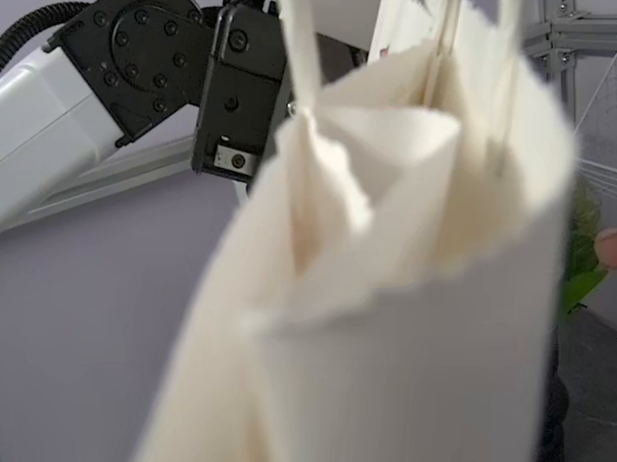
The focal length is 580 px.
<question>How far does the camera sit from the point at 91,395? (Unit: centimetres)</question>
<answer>around 73.3 cm</answer>
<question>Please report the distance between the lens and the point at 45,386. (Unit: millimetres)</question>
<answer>around 714 mm</answer>
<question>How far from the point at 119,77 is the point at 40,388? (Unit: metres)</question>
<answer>around 0.554 m</answer>
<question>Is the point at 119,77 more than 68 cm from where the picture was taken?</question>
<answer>no</answer>
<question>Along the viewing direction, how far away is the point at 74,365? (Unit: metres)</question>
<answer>around 0.715 m</answer>
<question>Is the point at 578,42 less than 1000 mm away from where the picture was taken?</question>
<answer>yes</answer>
